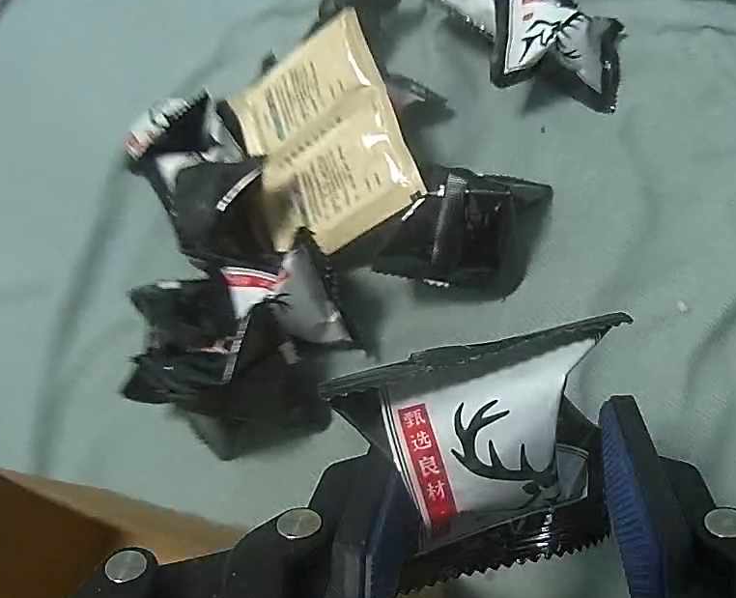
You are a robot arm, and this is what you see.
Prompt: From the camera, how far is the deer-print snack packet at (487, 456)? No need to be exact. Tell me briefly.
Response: 10 centimeters from the camera.

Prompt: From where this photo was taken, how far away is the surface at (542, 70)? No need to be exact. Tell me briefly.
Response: That's 24 centimeters.

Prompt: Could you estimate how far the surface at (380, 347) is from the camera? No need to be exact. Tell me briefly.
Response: About 24 centimeters.

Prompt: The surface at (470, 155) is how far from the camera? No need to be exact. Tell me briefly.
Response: The camera is 26 centimeters from the surface at (470, 155).

